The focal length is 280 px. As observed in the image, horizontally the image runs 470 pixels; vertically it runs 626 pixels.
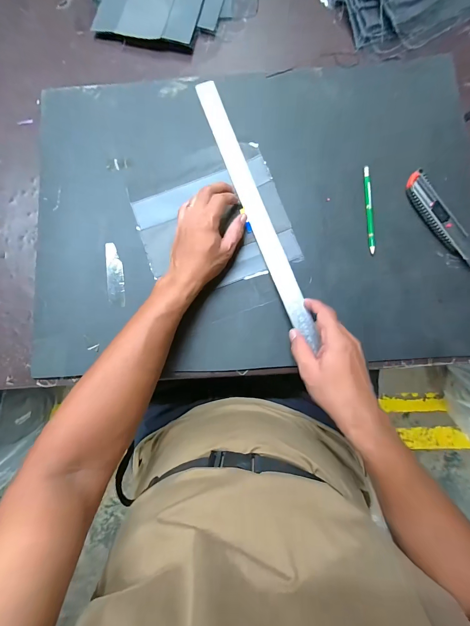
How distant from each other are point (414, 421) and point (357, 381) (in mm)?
1059

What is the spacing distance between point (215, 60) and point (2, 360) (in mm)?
600

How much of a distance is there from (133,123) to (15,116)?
215mm

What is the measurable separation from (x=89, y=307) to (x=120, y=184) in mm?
202

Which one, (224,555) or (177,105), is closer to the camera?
(224,555)

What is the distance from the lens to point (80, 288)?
0.425m

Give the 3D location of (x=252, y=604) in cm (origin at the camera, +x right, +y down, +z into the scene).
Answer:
(1.3, 21.5, 20.7)

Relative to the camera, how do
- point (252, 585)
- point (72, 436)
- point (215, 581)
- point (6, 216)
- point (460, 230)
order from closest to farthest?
point (215, 581), point (252, 585), point (72, 436), point (460, 230), point (6, 216)

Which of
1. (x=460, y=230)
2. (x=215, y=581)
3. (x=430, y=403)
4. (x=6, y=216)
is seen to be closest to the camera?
(x=215, y=581)

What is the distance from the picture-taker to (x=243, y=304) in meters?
0.419

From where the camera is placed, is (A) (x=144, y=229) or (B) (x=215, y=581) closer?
(B) (x=215, y=581)

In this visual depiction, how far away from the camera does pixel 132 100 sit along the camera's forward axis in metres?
0.464

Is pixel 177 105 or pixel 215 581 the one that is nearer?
pixel 215 581

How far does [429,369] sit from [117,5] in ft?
4.679

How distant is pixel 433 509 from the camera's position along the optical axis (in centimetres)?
30.2

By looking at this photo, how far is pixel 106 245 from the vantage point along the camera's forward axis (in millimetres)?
436

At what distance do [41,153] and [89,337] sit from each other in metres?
0.318

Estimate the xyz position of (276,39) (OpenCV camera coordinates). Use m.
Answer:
(0.071, -0.469, 0.484)

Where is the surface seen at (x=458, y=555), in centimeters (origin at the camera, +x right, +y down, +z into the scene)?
(22.8, 24.7, 28.7)

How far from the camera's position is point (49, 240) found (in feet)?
1.453

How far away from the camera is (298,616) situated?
0.206 metres

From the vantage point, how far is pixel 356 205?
42.7cm

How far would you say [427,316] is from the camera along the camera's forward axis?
408 mm
